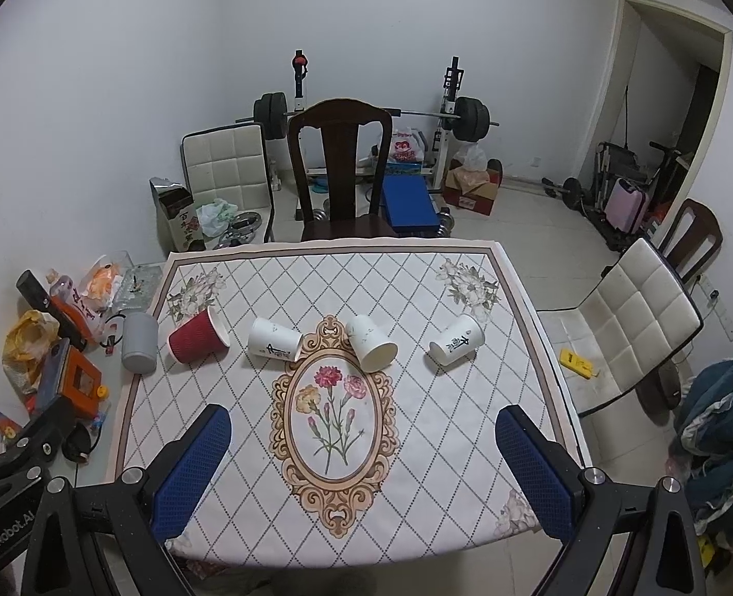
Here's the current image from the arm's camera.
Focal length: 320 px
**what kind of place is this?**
It's a room in a home, with a dining table and some weightlifting gear at the back.

**What is the direct line distance between the red ribbed cup at pixel (197, 336) and the table at pixel (417, 430), in cm?**
The segment joining the red ribbed cup at pixel (197, 336) and the table at pixel (417, 430) has a length of 42.8 centimeters.

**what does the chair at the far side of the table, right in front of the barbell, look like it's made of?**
It looks like dark wood.

**Check whether the distance from the camera to the white padded chair at pixel (629, 327) is below 58 centimeters.**
No.

**Quick one: depth of the table at pixel (417, 430), in cm?**
The scene depth at the table at pixel (417, 430) is 49.9 centimeters.

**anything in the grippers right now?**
no, both are empty

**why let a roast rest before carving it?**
Resting lets the juices settle back into the meat, so less runs out when you cut it.

